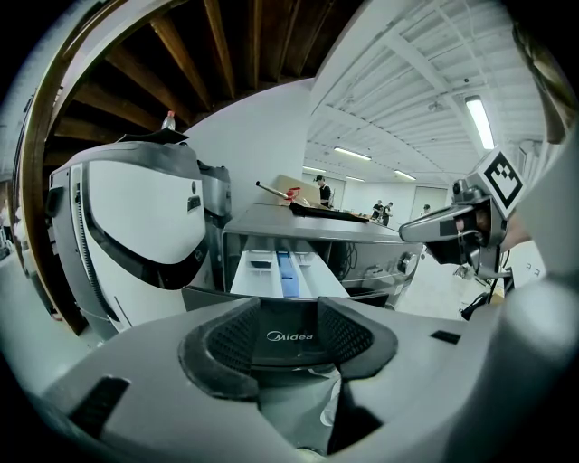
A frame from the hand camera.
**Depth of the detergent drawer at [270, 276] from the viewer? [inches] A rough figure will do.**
I'd say 7in.

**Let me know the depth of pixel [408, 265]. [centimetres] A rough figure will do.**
30cm or so.

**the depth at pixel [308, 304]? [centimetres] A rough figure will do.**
I'd say 10cm.

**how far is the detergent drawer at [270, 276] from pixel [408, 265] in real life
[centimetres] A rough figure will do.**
Best guess: 38cm.

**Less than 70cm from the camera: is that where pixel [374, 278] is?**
yes

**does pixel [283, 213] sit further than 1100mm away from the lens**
no

